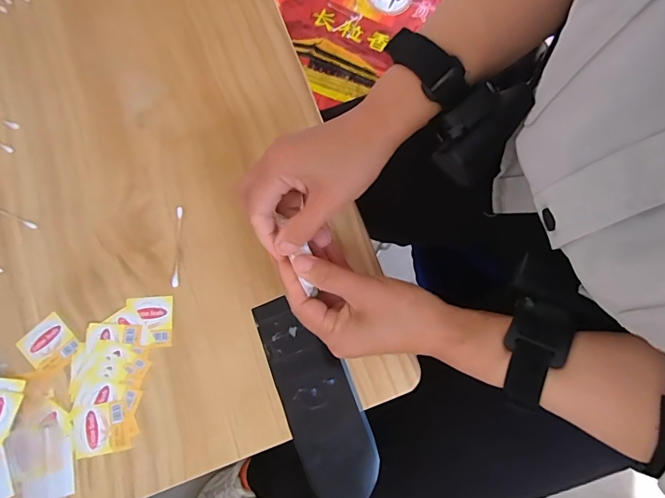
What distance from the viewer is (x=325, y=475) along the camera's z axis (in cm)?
33.6

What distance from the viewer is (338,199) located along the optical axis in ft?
0.91

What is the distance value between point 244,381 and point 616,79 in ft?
1.05

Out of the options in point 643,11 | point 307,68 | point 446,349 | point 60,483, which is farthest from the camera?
point 307,68

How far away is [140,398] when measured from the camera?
1.158 ft

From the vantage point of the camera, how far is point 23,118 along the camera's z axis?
0.41 metres

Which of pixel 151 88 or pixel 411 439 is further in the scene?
pixel 151 88

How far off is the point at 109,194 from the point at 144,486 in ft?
0.83

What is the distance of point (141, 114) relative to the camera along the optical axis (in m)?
0.41

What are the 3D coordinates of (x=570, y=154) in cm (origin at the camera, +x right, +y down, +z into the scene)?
(11.2, -4.5, 19.1)

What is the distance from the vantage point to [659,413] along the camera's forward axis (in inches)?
8.30

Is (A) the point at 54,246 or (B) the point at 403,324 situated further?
(A) the point at 54,246

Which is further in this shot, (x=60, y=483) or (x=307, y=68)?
(x=307, y=68)

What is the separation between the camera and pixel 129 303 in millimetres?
371

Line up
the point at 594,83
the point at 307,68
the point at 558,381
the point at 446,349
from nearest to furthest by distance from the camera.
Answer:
the point at 594,83 < the point at 558,381 < the point at 446,349 < the point at 307,68

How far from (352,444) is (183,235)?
23.1 centimetres

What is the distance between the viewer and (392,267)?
0.53 metres

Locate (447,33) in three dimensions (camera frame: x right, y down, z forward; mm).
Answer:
(72, -135, 257)

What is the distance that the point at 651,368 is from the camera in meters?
0.22

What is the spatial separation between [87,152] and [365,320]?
0.31 meters

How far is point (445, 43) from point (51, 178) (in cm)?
36.1

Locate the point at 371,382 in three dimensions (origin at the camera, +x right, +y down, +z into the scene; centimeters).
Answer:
(3.4, 11.5, 35.7)
